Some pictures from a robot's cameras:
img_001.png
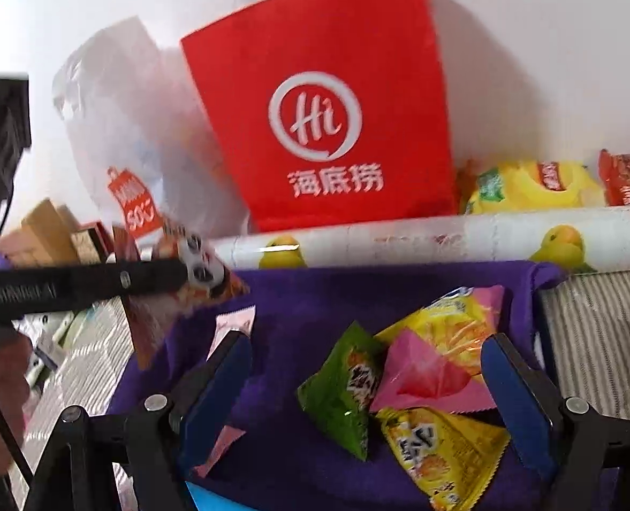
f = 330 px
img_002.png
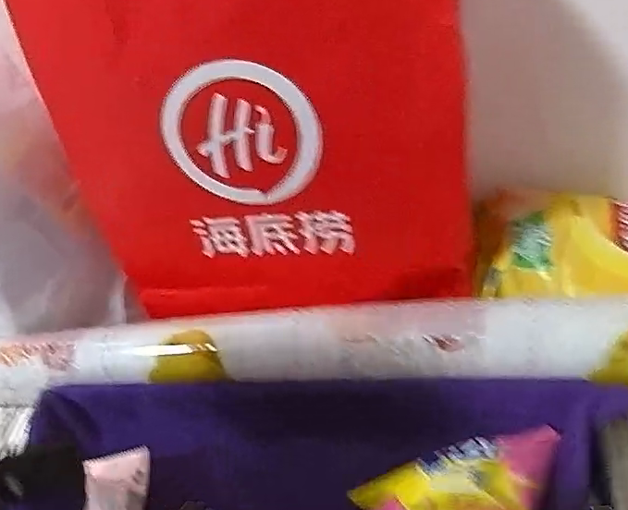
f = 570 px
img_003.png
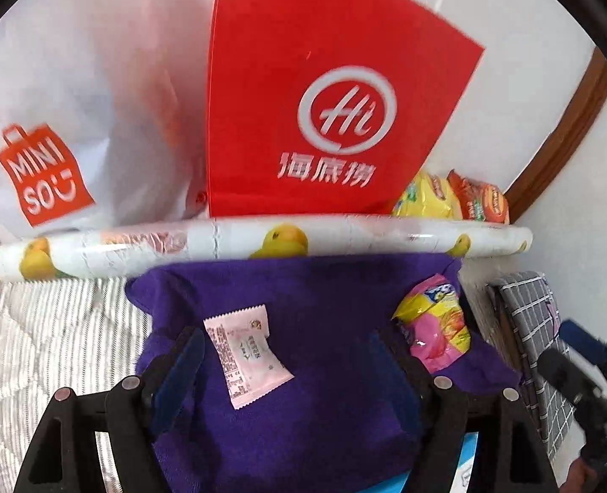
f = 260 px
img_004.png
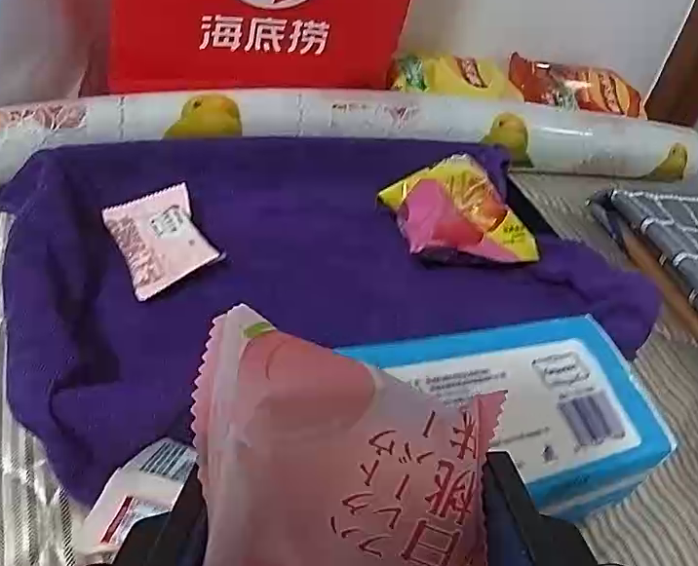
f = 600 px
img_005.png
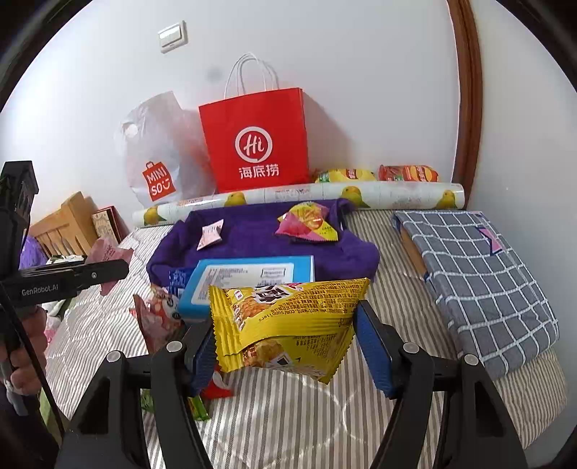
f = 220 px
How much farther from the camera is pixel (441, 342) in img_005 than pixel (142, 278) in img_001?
5.7 cm.
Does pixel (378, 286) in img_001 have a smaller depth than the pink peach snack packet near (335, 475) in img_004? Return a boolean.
False
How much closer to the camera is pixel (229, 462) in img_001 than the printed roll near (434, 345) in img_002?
7.7 cm.
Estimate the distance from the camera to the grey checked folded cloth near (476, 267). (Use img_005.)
25.8 cm.
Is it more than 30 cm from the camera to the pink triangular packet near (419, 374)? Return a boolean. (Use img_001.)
False
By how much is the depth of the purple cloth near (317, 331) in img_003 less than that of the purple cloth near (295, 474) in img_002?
5.6 cm.
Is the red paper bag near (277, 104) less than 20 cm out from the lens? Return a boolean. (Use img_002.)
False
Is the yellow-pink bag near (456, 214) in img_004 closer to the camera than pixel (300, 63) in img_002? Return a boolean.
False
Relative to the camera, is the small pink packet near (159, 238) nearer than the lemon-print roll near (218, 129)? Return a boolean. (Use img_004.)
True
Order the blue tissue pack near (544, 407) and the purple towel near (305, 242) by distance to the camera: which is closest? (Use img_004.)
The blue tissue pack.
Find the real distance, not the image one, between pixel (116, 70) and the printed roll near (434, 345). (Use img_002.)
21.7 cm.
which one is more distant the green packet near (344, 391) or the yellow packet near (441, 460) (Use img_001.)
The green packet.
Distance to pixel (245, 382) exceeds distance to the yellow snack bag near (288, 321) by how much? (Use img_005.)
11.1 cm.
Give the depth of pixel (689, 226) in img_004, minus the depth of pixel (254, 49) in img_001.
23.7 cm.
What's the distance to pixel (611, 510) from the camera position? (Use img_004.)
27.8 cm.
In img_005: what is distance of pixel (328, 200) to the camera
44.7 cm.
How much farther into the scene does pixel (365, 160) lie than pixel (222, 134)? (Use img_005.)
12.4 cm.
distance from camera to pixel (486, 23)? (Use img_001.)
24.5 cm.
